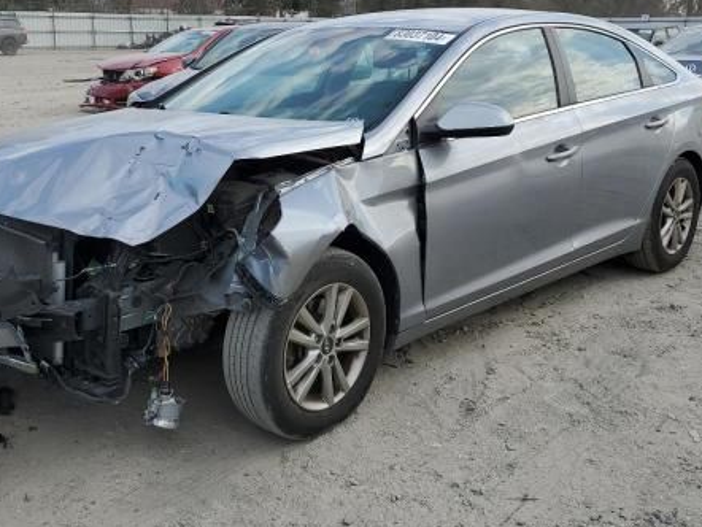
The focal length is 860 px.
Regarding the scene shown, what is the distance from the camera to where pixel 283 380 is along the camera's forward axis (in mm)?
3237

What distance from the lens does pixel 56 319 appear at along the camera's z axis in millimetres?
2964

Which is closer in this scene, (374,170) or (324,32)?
(374,170)

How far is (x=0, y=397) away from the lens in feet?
12.0

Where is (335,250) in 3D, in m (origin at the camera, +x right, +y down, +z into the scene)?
(-0.06, -0.05, 3.38)

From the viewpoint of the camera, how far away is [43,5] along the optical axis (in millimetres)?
57433

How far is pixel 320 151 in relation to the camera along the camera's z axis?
3494mm

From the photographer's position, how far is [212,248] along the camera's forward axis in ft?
10.9

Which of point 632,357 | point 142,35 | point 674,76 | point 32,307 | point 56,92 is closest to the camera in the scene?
point 32,307

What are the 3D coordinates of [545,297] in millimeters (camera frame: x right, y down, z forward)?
(1153, 200, 5245)

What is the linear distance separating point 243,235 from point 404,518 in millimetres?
1137

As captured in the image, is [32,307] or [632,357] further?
[632,357]

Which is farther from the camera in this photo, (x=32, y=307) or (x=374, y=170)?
(x=374, y=170)

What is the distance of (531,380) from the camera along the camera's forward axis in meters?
4.12

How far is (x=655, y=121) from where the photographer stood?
513cm

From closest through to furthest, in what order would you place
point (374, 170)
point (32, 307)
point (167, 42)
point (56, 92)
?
point (32, 307) < point (374, 170) < point (167, 42) < point (56, 92)

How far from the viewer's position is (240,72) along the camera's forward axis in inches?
180

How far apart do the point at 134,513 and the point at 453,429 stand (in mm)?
1353

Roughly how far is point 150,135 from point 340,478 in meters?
1.53

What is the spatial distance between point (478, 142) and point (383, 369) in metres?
1.16

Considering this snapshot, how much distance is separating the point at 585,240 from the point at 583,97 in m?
0.77

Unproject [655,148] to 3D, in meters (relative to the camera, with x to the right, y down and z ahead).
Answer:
(1.77, -0.67, 5.14)

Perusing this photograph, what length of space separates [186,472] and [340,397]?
0.68 meters
